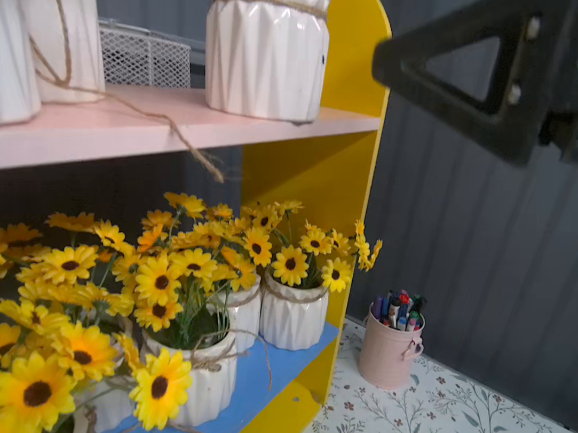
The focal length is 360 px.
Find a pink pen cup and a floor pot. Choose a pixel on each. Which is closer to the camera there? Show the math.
Pink pen cup: pixel (392, 348), depth ≈ 59.1 cm
Floor pot: pixel (267, 41), depth ≈ 23.4 cm
Compare the depths: 23.4 < 59.1
Closer to the camera: floor pot
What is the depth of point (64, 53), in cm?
17.4
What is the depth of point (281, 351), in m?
0.453
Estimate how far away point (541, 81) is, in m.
0.136
